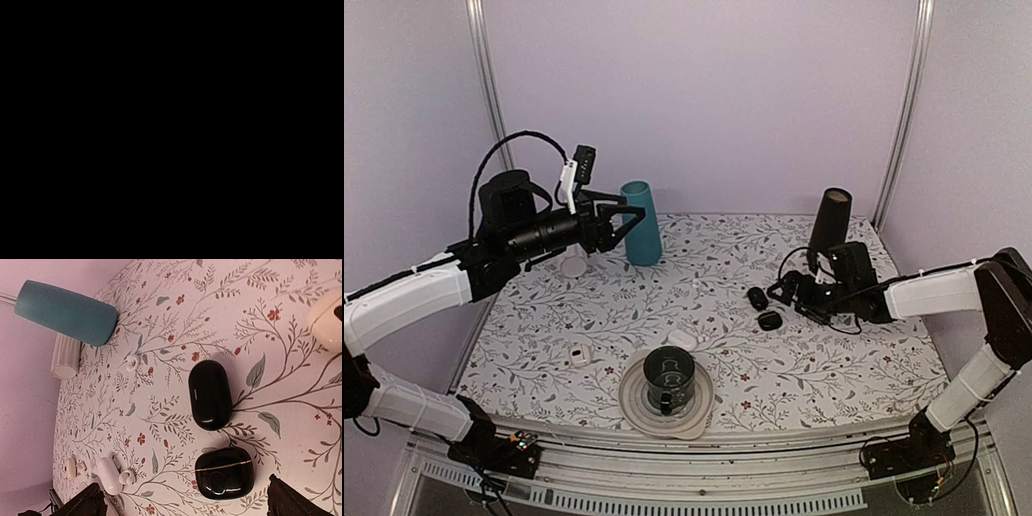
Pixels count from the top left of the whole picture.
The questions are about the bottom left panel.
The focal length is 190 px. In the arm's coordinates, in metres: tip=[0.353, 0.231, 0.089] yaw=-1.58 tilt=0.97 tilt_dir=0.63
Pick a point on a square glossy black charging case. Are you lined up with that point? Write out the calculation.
Square glossy black charging case: pixel (223, 473)
Spot straight below the gripper: (236, 478)
Gap right in the picture ~ -0.010 m
Gap up in the picture ~ 0.005 m
Picture right, in the arm's axes = (cos(yaw), sin(yaw)) = (cos(-1.58), sin(-1.58)) = (-0.009, -1.000)
Picture up, in the arm's axes = (-sin(yaw), cos(yaw)) = (1.000, -0.009)
Move = gap right * picture right + gap up * picture up = -0.010 * (-0.009, -1.000) + 0.005 * (1.000, -0.009) = (0.005, 0.010) m
New position = tip + move = (0.353, 0.231) + (0.005, 0.010) = (0.358, 0.241) m
Length of the move = sqrt(0.005**2 + 0.010**2) = 0.011 m
Lined up (within 0.02 m)? 0.011 < 0.02, so yes
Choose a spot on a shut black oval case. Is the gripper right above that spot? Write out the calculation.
Shut black oval case: pixel (210, 395)
Spot straight below the gripper: (236, 478)
Gap right in the picture ~ -0.019 m
Gap up in the picture ~ 0.070 m
Picture right, in the arm's axes = (cos(yaw), sin(yaw)) = (cos(-1.58), sin(-1.58)) = (-0.009, -1.000)
Picture up, in the arm's axes = (-sin(yaw), cos(yaw)) = (1.000, -0.009)
Move = gap right * picture right + gap up * picture up = -0.019 * (-0.009, -1.000) + 0.070 * (1.000, -0.009) = (0.070, 0.018) m
New position = tip + move = (0.353, 0.231) + (0.070, 0.018) = (0.423, 0.249) m
Length of the move = sqrt(0.070**2 + 0.018**2) = 0.072 m
Lined up (within 0.02 m)? 0.072 >= 0.02, so no
